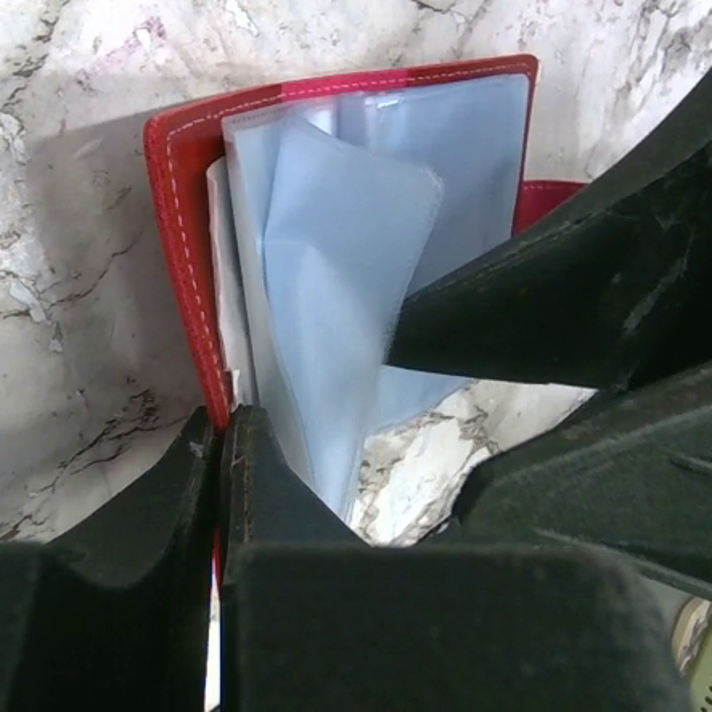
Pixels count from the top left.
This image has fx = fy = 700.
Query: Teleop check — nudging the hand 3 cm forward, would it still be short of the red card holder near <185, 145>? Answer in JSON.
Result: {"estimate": false}
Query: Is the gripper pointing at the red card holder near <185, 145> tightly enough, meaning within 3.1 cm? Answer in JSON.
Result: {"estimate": false}
